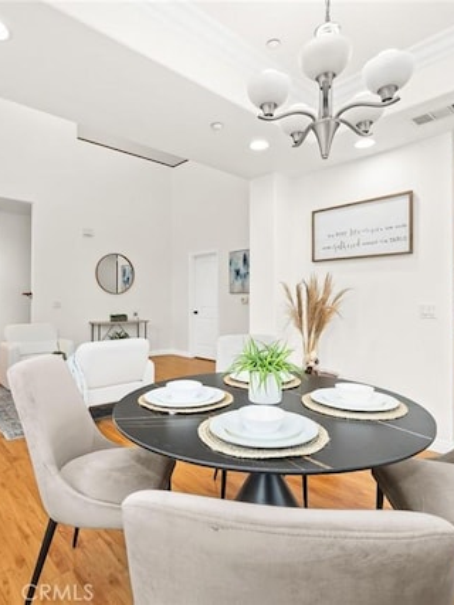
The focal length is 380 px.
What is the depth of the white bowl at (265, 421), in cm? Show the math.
Edge pixels: (239, 417), (285, 417)
True size: about 14.3 cm
Size in pixels = 285 - 239 = 46 px
Distance from the camera = focal length * true size / size in pixels = 380 * 14.3 / 46 = 118.1 cm
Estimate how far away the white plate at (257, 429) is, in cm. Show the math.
Edge pixels: (209, 423), (319, 430)
True size: about 33.9 cm
Size in pixels = sqrt((319 - 209)^2 + (430 - 423)^2) = 110 px
Distance from the camera = focal length * true size / size in pixels = 380 * 33.9 / 110 = 117.1 cm
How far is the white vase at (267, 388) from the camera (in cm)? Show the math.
Edge pixels: (248, 389), (282, 389)
True size: about 13.4 cm
Size in pixels = 282 - 248 = 34 px
Distance from the camera = focal length * true size / size in pixels = 380 * 13.4 / 34 = 149.8 cm
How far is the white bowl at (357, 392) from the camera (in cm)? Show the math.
Edge pixels: (335, 388), (374, 393)
True size: about 15.3 cm
Size in pixels = sqrt((374 - 335)^2 + (393 - 388)^2) = 39 px
Distance from the camera = focal length * true size / size in pixels = 380 * 15.3 / 39 = 149.1 cm
